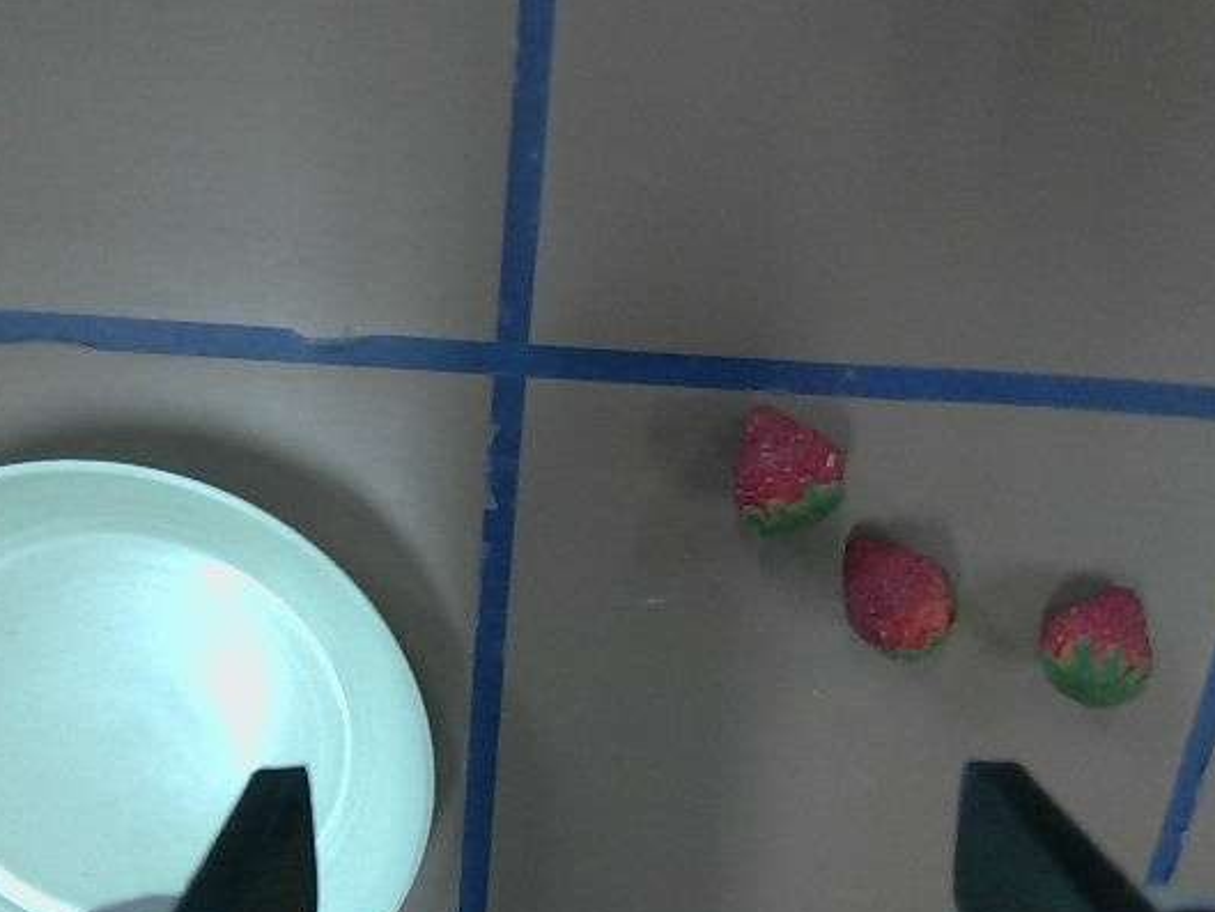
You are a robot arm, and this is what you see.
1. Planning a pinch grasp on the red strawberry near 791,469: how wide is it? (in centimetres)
3.0
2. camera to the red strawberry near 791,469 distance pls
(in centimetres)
29.8
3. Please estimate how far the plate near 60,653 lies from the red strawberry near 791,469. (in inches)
8.9
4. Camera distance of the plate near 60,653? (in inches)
13.1
